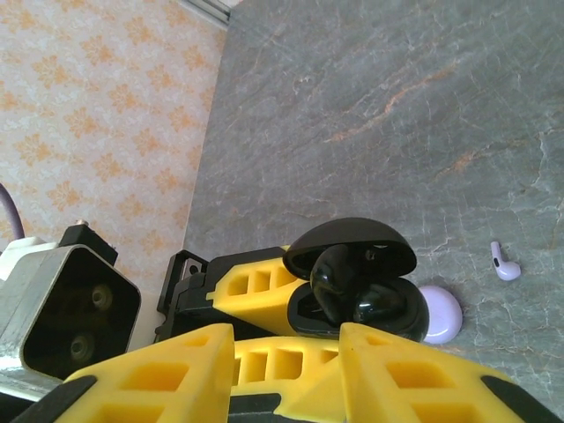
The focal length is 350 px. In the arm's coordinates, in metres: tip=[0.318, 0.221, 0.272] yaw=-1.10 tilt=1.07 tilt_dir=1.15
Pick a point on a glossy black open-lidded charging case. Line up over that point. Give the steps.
Glossy black open-lidded charging case: at (374, 308)
Going straight down, the gripper lands at: (544, 320)
Error right in the image: about 0.008 m, ignoring height (the point only appears left of the landing spot because of the viewpoint)
Error up in the image: about 0.007 m
Image right, in the arm's axes = (cos(yaw), sin(yaw)) = (cos(-1.10), sin(-1.10)) = (0.454, -0.891)
Image up, in the arm's axes = (-sin(yaw), cos(yaw)) = (0.891, 0.454)
Move = error right * image right + error up * image up = 0.008 * (0.454, -0.891) + 0.007 * (0.891, 0.454) = (0.010, -0.004) m
Goal = tip + move = (0.318, 0.221) + (0.010, -0.004) = (0.328, 0.217) m
Distance to move = sqrt(0.010^2 + (-0.004)^2) = 0.011 m
Already lined up (within 0.02 m)? 0.011 < 0.02, so yes
